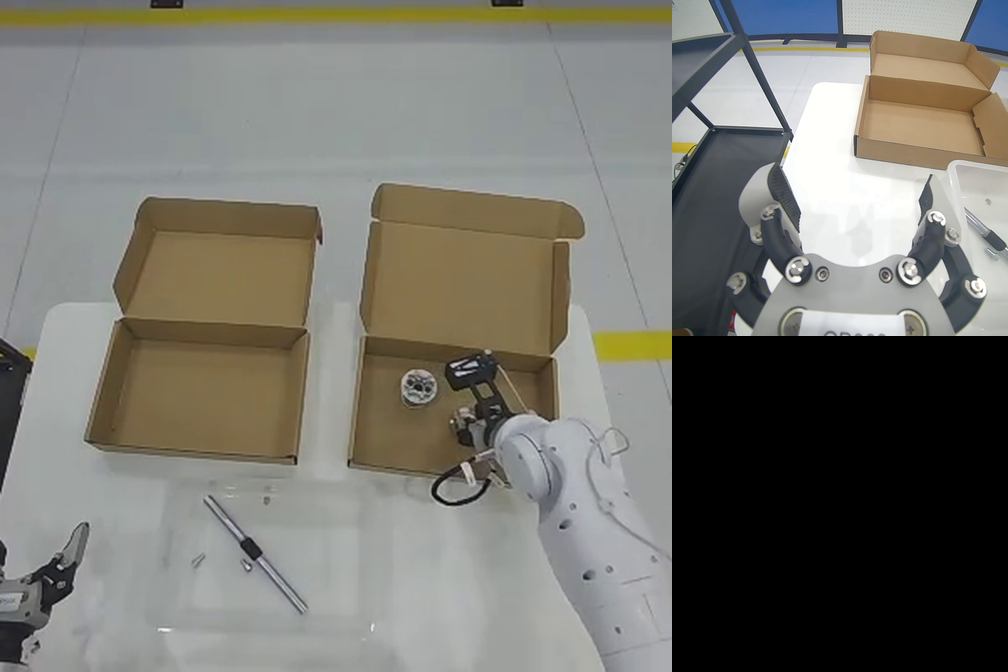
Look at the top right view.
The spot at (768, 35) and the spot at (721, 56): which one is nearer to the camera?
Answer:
The spot at (721, 56).
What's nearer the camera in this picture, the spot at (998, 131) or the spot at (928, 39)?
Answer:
The spot at (998, 131).
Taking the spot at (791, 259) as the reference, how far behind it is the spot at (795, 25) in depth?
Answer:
Approx. 179.4 centimetres.
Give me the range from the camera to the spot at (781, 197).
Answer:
Approx. 10.0 centimetres.
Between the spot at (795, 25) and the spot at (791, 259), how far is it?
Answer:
Approx. 264.3 centimetres.
